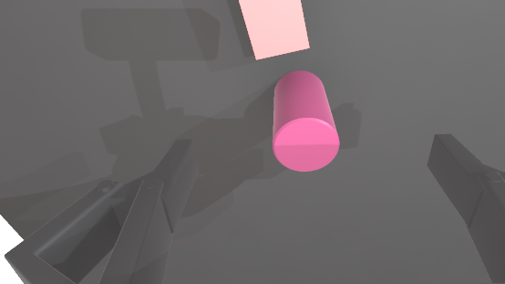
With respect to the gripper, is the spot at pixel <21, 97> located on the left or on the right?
left
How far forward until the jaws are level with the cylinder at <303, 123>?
0.5 inches
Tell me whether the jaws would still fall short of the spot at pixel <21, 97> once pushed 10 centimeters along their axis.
no
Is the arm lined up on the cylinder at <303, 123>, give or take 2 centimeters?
yes
